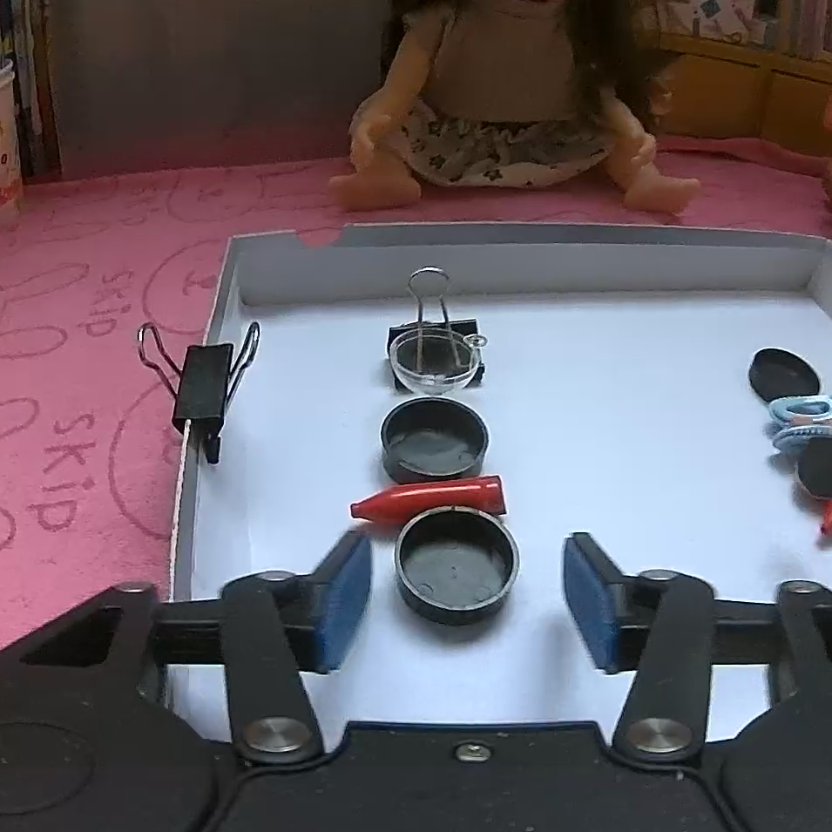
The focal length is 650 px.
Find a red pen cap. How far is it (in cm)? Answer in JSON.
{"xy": [432, 503], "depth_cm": 18.7}
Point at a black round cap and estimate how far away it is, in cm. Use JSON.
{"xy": [456, 565], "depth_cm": 17.8}
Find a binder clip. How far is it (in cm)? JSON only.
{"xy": [428, 328], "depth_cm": 23.8}
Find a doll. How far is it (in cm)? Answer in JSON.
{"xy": [502, 58], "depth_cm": 35.0}
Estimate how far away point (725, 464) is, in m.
0.225
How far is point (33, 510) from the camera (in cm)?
18.1
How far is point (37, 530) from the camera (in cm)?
17.6
